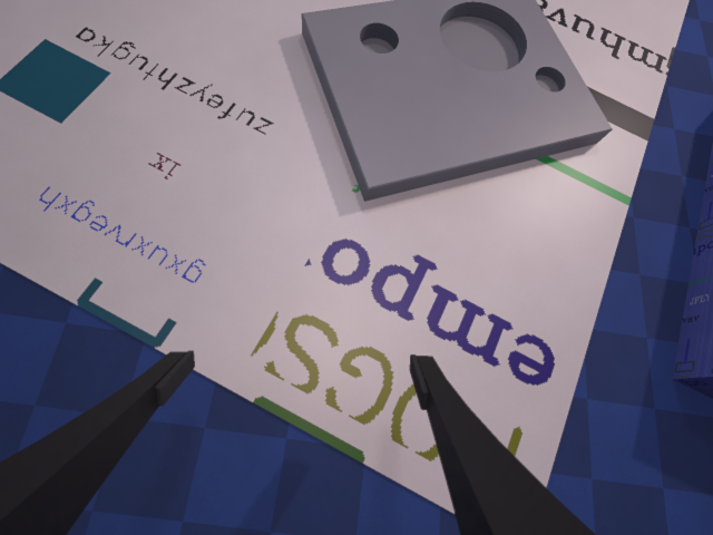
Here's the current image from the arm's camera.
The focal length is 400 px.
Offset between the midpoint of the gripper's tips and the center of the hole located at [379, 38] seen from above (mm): 159
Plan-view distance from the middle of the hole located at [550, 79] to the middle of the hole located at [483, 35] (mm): 40
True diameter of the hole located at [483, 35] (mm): 46
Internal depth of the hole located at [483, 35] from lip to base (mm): 9
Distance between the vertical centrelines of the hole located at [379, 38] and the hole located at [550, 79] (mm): 87
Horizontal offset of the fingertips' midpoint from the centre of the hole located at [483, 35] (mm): 185
